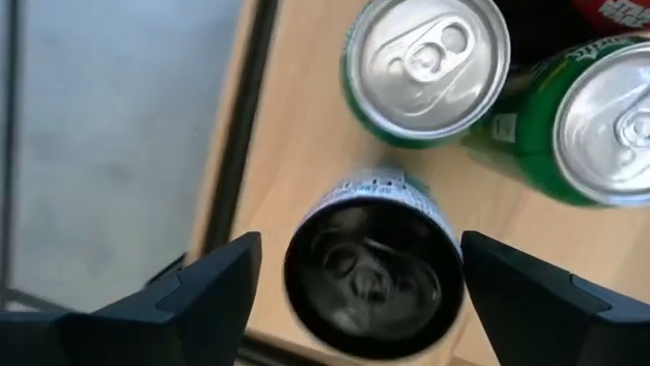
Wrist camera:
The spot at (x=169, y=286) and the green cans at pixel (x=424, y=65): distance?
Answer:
It's about 103 millimeters.
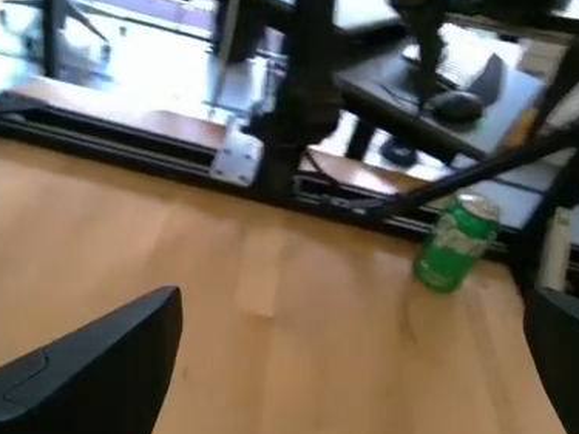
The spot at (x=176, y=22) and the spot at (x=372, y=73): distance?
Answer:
It's about 2655 millimeters.
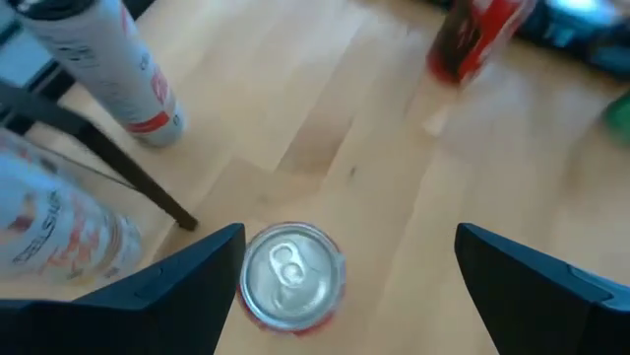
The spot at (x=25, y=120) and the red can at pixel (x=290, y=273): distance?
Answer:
It's about 328 millimeters.
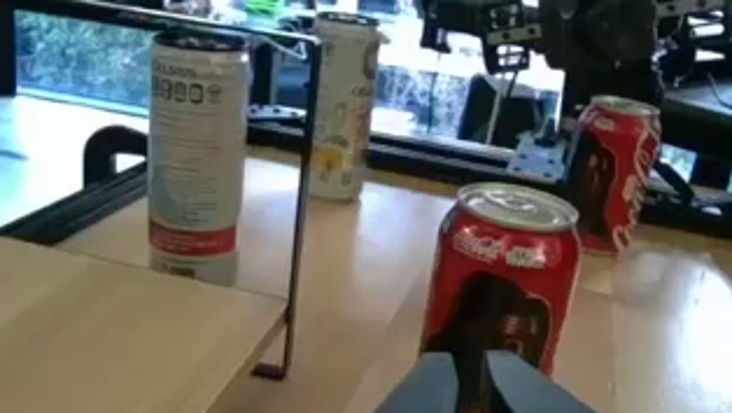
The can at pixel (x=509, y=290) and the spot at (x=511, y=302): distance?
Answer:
It's about 5 millimeters.
